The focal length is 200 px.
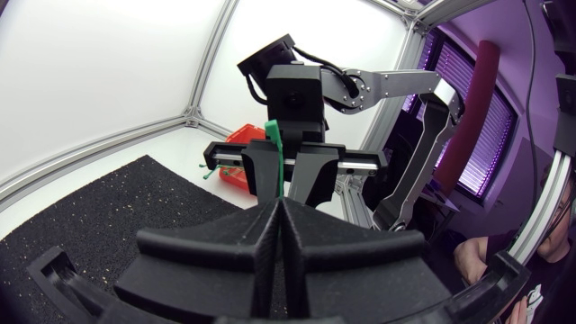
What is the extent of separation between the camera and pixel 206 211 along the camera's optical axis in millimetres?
396

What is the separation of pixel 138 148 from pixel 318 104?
0.57 metres

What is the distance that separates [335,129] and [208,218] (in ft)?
1.83

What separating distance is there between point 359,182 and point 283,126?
2.184 feet

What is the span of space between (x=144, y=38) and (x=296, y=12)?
544 millimetres

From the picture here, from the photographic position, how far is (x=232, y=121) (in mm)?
818

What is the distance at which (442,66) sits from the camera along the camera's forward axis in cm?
188.0

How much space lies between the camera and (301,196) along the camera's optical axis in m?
0.13

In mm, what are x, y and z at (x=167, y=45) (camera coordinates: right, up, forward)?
(-350, 319, 514)

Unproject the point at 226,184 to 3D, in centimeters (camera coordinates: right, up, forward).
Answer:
(-14.4, -10.3, 53.3)

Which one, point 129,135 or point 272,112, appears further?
point 129,135

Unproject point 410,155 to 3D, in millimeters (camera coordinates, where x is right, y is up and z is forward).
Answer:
(612, -38, 812)

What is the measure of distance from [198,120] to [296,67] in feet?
2.40

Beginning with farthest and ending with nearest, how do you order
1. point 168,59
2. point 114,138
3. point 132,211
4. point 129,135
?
point 168,59, point 129,135, point 114,138, point 132,211

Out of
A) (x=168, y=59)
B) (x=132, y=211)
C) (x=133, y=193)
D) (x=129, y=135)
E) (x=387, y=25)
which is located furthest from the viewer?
(x=387, y=25)

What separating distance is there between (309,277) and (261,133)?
0.65 meters

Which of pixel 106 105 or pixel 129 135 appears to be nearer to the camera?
pixel 106 105

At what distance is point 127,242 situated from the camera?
9.21 inches

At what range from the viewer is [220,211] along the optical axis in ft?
1.35

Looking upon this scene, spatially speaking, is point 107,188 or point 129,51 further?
point 129,51

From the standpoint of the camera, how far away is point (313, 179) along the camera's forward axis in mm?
133

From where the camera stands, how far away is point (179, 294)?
2.9 centimetres

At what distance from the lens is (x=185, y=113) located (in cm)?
77.9
